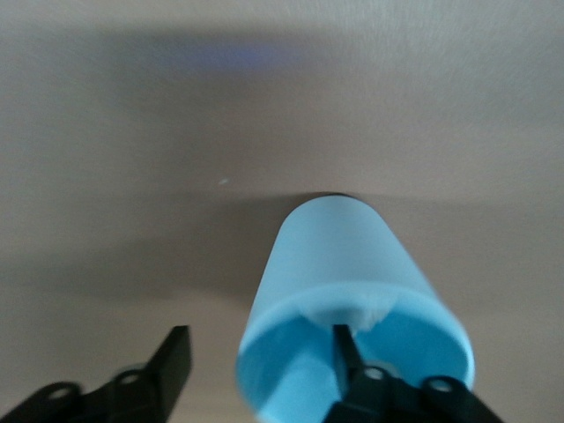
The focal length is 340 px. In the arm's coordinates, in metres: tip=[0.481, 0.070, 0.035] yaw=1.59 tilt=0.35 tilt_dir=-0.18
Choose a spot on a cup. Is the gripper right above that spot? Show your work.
Cup: pixel (339, 264)
Spot straight below the gripper: (269, 284)
Error right in the picture: about 0.032 m
Error up in the picture: about 0.057 m
Picture right, in the arm's axes = (cos(yaw), sin(yaw)) = (cos(1.59), sin(1.59)) = (-0.019, 1.000)
Picture up, in the arm's axes = (-sin(yaw), cos(yaw)) = (-1.000, -0.019)
Move = error right * picture right + error up * picture up = 0.032 * (-0.019, 1.000) + 0.057 * (-1.000, -0.019) = (-0.058, 0.031) m
Target = tip + move = (0.481, 0.070) + (-0.058, 0.031) = (0.423, 0.101) m
Distance to move = sqrt((-0.058)^2 + 0.031^2) = 0.066 m
Lined up (within 0.02 m)? 0.066 >= 0.02, so no
